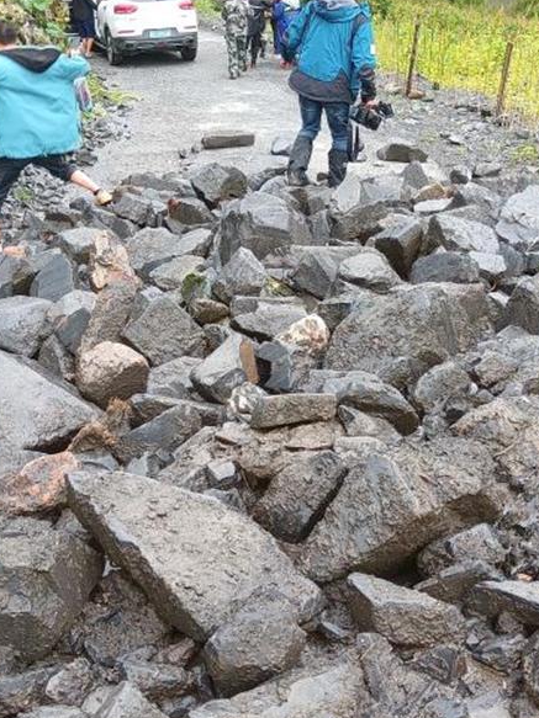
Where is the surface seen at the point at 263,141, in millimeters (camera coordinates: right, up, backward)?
(-70, 2415, -10433)

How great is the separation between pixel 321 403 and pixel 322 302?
119cm

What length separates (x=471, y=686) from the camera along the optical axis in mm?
3098

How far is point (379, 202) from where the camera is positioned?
6347 millimetres

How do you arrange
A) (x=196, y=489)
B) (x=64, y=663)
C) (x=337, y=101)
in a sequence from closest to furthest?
(x=64, y=663) < (x=196, y=489) < (x=337, y=101)

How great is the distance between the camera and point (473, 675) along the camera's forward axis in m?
3.14

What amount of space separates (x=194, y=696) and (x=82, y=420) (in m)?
1.50

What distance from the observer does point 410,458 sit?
3519mm

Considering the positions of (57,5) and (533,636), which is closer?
(533,636)

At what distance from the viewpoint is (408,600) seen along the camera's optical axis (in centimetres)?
319

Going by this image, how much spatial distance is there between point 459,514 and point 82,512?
4.61 ft

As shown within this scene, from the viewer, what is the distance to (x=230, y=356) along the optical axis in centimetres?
440

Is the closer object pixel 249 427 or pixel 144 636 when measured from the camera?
pixel 144 636

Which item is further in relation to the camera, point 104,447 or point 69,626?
point 104,447

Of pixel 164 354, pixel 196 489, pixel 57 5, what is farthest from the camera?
pixel 57 5

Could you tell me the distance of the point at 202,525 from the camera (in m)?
3.29

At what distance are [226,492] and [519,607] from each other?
3.95 ft

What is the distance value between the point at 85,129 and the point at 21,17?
60.4 inches

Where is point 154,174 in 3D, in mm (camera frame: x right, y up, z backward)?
(-1088, 1747, -8881)

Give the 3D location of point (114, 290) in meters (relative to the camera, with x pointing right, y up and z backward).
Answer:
(-0.81, 0.36, -4.84)

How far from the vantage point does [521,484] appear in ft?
12.2

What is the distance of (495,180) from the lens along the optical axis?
8.10m

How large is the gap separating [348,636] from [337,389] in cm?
124
